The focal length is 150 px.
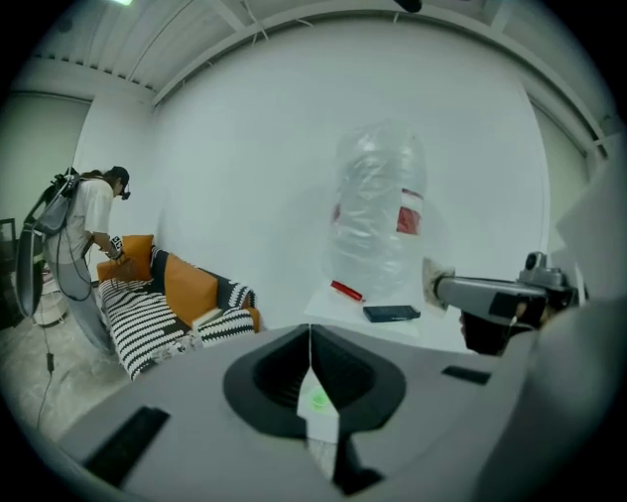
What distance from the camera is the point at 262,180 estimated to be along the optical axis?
70.4 centimetres

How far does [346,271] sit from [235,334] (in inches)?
23.03

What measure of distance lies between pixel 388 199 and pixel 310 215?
40.4cm

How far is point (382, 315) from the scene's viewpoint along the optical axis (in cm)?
32.9

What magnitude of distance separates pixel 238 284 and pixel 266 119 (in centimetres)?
95.8

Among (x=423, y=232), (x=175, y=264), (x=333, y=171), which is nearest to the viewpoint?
(x=423, y=232)

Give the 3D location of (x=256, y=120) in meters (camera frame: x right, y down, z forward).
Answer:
(-0.329, -0.759, 0.674)

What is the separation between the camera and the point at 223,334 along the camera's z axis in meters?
0.532

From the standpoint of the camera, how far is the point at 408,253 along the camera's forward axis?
0.333 m

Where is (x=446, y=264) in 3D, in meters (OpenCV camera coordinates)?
(0.558, 0.055, 0.505)

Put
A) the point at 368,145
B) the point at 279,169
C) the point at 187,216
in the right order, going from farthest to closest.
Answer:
the point at 187,216
the point at 279,169
the point at 368,145

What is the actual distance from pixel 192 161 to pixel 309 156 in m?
0.962

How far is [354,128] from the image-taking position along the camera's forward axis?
54.7cm

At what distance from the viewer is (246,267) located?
0.793 meters

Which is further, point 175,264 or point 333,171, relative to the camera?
point 175,264

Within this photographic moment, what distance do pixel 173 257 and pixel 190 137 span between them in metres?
0.997

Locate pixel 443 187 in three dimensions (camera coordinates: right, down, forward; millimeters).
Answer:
(538, -265, 477)

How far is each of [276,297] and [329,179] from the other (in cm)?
63.7

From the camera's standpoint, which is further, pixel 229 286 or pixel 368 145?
pixel 229 286

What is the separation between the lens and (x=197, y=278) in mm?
718

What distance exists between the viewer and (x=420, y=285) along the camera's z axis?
0.544m

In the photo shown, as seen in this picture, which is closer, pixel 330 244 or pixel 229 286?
pixel 330 244

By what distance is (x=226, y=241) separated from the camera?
815 millimetres
